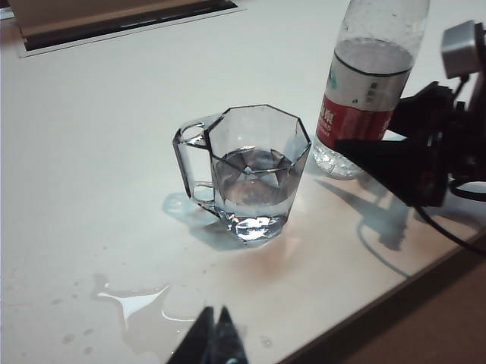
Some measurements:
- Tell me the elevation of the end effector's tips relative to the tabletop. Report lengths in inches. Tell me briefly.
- The tool tip's height over the tabletop is 7.0 in.
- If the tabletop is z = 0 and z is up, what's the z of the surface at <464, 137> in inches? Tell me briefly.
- The surface at <464, 137> is 3.5 in above the tabletop.
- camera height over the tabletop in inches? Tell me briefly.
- The camera is 10.8 in above the tabletop.
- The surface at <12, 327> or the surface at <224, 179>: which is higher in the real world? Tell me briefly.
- Of the surface at <12, 327> and the surface at <224, 179>, the surface at <224, 179> is higher.
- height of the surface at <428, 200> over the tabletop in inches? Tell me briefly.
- Measured up from the tabletop, the surface at <428, 200> is at 2.3 in.
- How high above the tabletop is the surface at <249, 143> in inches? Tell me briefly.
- Measured up from the tabletop, the surface at <249, 143> is at 2.7 in.
